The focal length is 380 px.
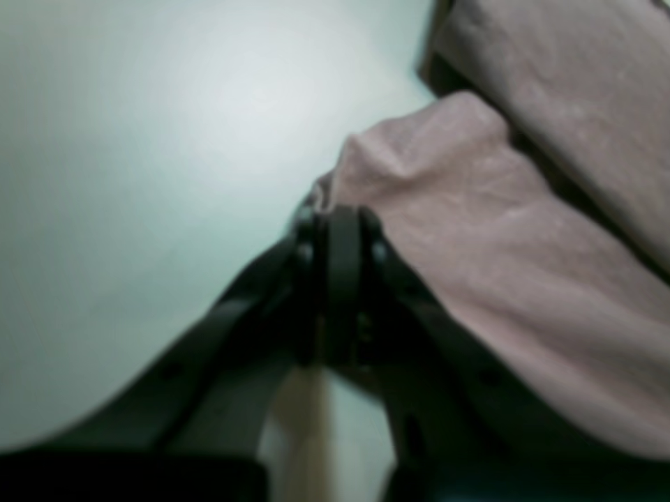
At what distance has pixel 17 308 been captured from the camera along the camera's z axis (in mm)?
107

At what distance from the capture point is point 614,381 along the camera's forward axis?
15.9cm

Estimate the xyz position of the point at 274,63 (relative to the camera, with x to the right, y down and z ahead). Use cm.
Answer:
(-2.3, -7.0, 14.1)

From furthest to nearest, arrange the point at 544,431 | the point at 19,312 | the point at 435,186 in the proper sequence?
the point at 435,186
the point at 19,312
the point at 544,431

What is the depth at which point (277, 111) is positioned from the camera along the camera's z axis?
0.460 feet

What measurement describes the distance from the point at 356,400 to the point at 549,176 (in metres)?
0.12

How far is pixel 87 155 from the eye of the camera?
117 mm

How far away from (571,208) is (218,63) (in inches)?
6.14

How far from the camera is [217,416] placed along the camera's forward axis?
0.210 ft

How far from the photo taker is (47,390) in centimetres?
10.6

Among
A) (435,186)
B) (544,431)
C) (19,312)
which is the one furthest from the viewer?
(435,186)

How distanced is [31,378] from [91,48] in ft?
0.34

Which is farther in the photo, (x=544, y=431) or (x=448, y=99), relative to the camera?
(x=448, y=99)

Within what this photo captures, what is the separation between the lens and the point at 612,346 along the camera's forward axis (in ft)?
0.51

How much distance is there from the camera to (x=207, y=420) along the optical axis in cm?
6.0

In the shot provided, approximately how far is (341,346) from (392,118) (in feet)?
0.31

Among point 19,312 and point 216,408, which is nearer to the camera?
point 216,408

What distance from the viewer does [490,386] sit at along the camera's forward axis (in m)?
0.06

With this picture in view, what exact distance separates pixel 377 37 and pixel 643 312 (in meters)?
0.16

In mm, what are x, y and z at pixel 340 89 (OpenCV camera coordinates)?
(2, -63, 148)

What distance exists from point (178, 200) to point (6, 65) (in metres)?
0.07

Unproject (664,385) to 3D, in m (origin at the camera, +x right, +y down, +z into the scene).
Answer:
(0.141, 0.058, 0.162)

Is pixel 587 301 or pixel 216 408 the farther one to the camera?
pixel 587 301
